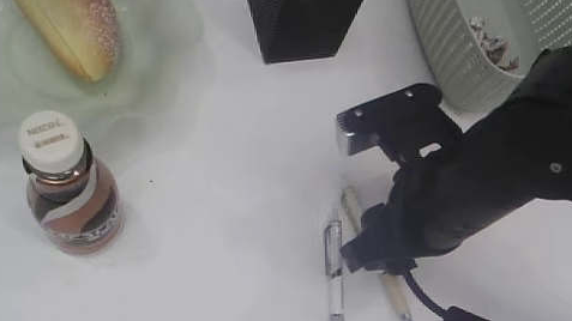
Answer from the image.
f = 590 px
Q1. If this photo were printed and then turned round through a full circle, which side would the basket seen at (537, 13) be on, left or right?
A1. right

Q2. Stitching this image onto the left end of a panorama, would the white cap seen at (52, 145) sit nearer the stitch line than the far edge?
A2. no

